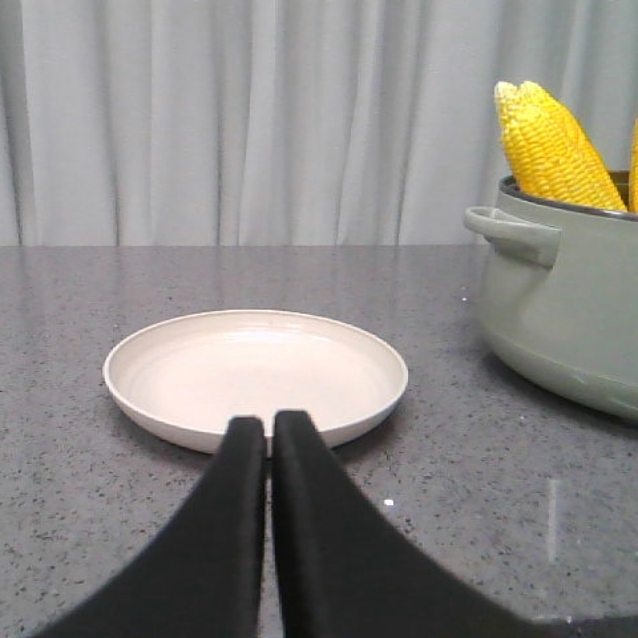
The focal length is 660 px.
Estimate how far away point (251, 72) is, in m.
0.80
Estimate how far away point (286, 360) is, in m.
0.49
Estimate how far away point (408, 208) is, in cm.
87.9
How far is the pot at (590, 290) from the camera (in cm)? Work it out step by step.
Actual size ≈ 12.0 cm
Opposite edges: (566, 396), (610, 210)
Size in pixels = sqrt((610 - 566)^2 + (396 - 210)^2) = 191 px
Depth = focal length * actual size / size in pixels = 660 * 12.0 / 191 = 41.5 cm
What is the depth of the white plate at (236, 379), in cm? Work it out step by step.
Actual size ≈ 19.0 cm
Opposite edges: (108, 385), (407, 372)
Size in pixels = sqrt((407 - 108)^2 + (385 - 372)^2) = 299 px
Depth = focal length * actual size / size in pixels = 660 * 19.0 / 299 = 41.9 cm
